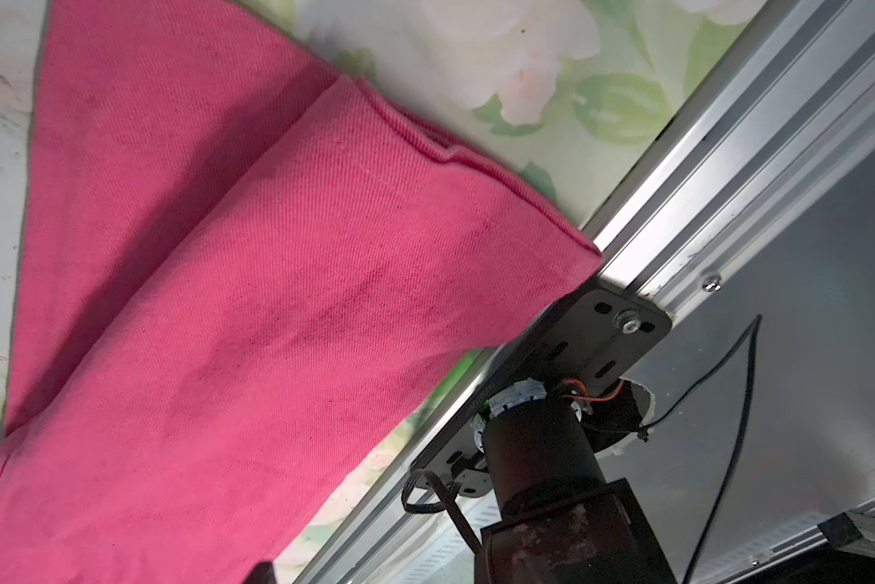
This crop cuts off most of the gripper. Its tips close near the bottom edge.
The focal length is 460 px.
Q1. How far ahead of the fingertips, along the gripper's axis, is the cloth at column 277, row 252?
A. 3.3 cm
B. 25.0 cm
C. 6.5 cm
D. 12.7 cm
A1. D. 12.7 cm

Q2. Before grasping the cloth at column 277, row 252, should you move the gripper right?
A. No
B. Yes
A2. A. No

